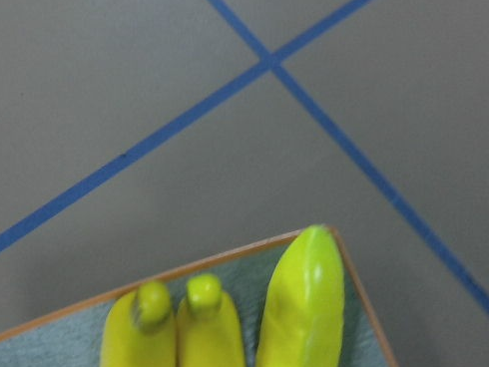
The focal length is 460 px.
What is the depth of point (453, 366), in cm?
30.5
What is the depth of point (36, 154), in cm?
31.7
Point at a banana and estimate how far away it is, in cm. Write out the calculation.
Position in the image: (302, 322)
Edge pixels: (261, 331), (341, 338)
Size in the image = sqrt((341 - 261)**2 + (338 - 331)**2) = 80 px
Physical size ~ 3.9 cm
Depth = focal length * physical size / size in the image = 460 * 3.9 / 80 = 22.4 cm
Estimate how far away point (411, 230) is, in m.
0.329
